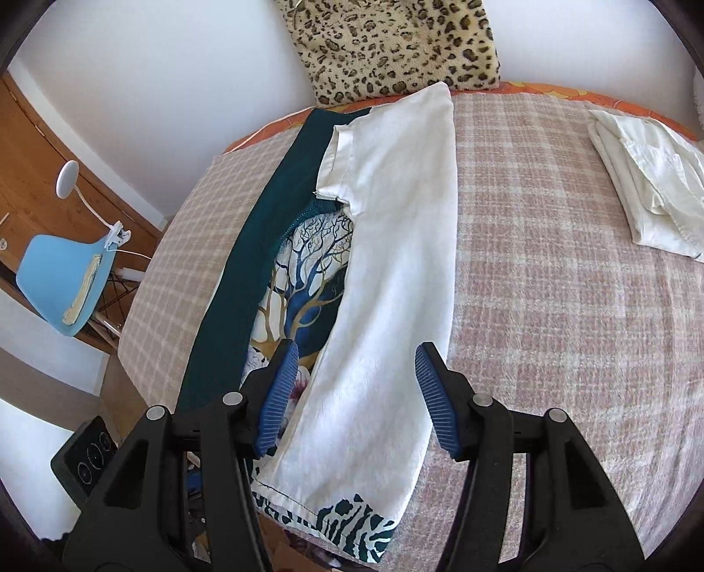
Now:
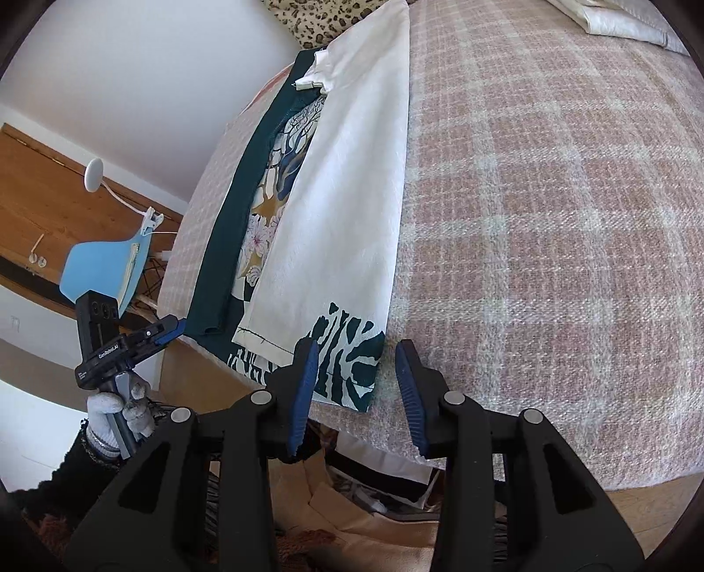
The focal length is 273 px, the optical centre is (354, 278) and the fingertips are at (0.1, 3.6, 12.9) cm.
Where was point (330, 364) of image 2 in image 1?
[357, 538]
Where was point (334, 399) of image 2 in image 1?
[360, 559]
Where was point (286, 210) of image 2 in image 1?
[312, 392]
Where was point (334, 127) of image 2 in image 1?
[368, 302]
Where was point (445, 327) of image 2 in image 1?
[441, 524]
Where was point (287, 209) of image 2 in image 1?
[314, 391]
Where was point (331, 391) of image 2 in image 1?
[358, 554]
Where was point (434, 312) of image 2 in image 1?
[436, 514]
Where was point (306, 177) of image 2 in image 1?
[336, 364]
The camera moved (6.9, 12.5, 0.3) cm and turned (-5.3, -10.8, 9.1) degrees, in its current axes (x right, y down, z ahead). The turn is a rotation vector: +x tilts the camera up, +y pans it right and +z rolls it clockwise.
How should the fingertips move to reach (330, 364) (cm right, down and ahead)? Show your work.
Match in image 1: (357, 538)
Lens distortion: too large to triangulate
Depth by eye ≈ 13.9 cm
Right of the camera = (x − centre x) × depth / focal length = (330 − 354) × 13.9 / 273 = -1.2 cm
Down from the camera = (y − centre y) × depth / focal length = (364 − 278) × 13.9 / 273 = 4.4 cm
Offset = (right, down, depth) − fingertips = (-1.2, 4.4, 13.9) − (0.1, 3.6, 12.9) = (-1.3, 0.8, 1.0) cm
Between the fingers? maybe
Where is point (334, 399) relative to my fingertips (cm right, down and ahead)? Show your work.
Match in image 1: (360, 559)
Lens distortion: too large to triangulate
Depth by eye ≈ 12.8 cm
Right of the camera ≈ -1.0 cm
Down from the camera ≈ 6.1 cm
Offset = (right, down, depth) − fingertips = (-1.0, 6.1, 12.8) − (0.1, 3.6, 12.9) = (-1.1, 2.5, -0.1) cm
Between the fingers? no
